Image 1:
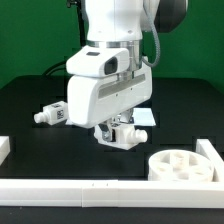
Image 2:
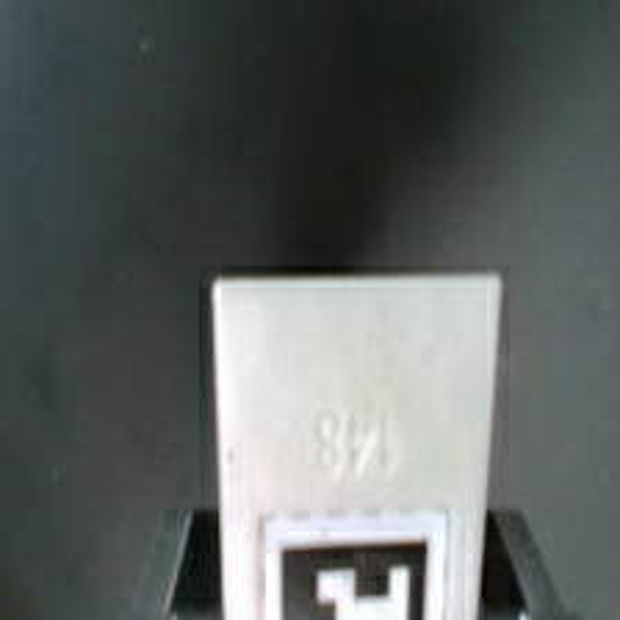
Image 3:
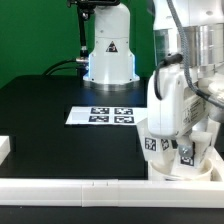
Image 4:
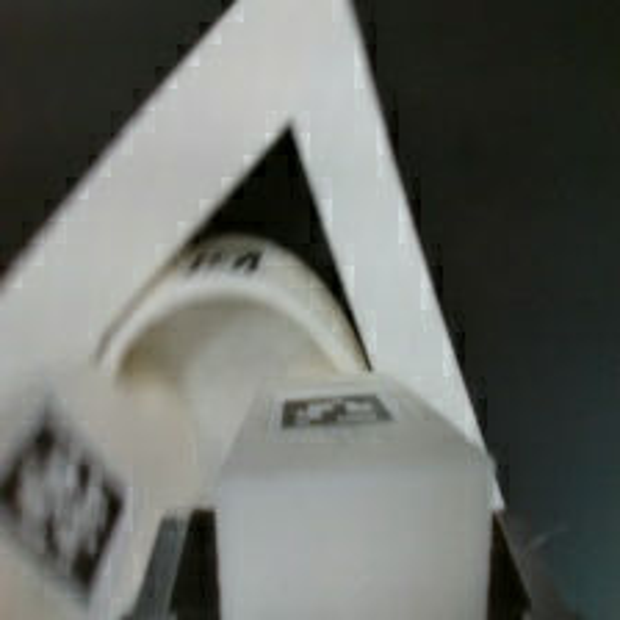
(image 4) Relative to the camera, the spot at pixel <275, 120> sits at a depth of 11.6 cm.
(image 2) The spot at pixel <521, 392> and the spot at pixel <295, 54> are 8.3 cm apart.
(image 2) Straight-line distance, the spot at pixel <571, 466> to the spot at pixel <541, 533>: 1.5 cm.
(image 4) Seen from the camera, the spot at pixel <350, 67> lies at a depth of 11.4 cm.
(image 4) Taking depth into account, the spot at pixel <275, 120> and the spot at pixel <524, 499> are 11.8 cm apart.
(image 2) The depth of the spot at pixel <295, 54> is 10.8 cm.
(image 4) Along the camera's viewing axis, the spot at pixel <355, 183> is 11.7 cm out.
